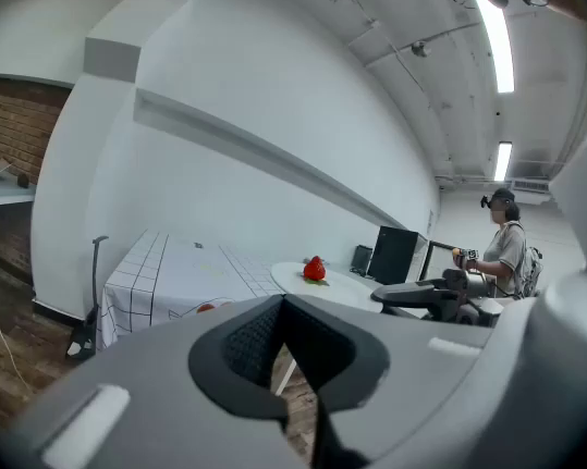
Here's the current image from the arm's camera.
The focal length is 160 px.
[INFO] extra depth of point x=406, y=90 over the table near x=174, y=267: 0.990 m.
[INFO] depth at point x=144, y=304: 0.300 m.
[INFO] closer one (point x=290, y=195, point x=149, y=138): Point x=149, y=138.
[INFO] larger camera distance point x=147, y=213 or point x=330, y=335: Point x=147, y=213.
[INFO] true distance point x=290, y=195 to the table near x=174, y=267: 0.932 m.
